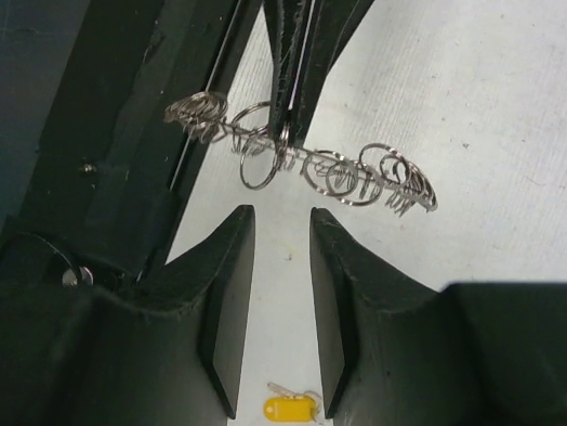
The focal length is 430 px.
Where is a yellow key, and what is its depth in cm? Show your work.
Position in the image: (278, 409)
Opposite edges: (264, 409), (315, 409)
Span in the image = 315 - 264 = 51 px
Actual span ≈ 4.6 cm
Depth = focal length × actual span / span in the image = 430 × 4.6 / 51 = 38.8 cm
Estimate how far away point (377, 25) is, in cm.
39.3
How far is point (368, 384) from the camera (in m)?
0.062
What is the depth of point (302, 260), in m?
0.391
